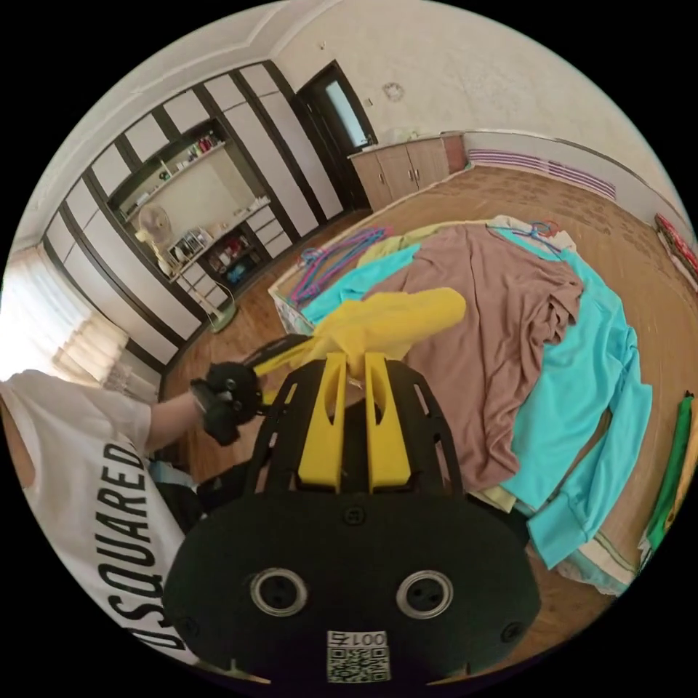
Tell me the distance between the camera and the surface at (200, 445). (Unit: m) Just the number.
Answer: 1.45
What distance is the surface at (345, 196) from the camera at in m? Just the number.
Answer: 2.73
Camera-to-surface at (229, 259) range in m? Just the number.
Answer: 2.44
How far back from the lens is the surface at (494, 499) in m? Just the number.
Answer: 0.19
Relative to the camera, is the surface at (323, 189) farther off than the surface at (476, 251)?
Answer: Yes.
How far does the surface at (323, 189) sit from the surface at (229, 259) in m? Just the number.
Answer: 1.76
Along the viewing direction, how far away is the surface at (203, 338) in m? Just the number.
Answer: 2.54
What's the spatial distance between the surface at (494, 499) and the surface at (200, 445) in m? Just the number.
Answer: 2.09
